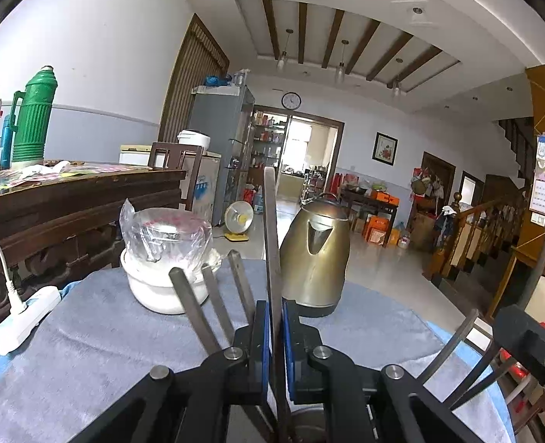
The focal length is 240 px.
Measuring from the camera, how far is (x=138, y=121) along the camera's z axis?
1.836m

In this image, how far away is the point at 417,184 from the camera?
14.153 feet

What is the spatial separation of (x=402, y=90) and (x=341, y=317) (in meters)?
4.580

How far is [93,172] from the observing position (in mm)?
434

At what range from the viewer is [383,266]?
284.9 cm

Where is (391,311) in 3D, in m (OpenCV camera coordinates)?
(0.307, 0.223, 0.517)

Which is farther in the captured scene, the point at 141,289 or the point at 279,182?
the point at 279,182

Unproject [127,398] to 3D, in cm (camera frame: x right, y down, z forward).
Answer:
(-4.4, 5.2, 4.6)

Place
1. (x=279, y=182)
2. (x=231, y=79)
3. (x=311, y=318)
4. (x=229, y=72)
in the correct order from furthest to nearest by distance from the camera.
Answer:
1. (x=279, y=182)
2. (x=229, y=72)
3. (x=231, y=79)
4. (x=311, y=318)

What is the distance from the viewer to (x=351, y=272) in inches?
94.94

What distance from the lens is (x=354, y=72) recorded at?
3.423 metres

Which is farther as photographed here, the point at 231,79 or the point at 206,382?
the point at 231,79

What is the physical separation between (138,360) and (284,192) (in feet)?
16.058

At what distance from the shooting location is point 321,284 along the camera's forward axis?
0.436 meters

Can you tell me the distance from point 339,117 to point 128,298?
15.893ft

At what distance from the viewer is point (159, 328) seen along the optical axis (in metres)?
0.317

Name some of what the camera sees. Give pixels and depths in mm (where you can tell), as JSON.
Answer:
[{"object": "gray cloth-covered table", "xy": [92, 351], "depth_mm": 219}, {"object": "brass-colored kettle", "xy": [316, 255], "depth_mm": 428}, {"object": "flat metal utensil handle", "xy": [271, 228], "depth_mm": 126}, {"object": "white power strip", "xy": [22, 320]}]

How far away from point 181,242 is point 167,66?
2.554 meters
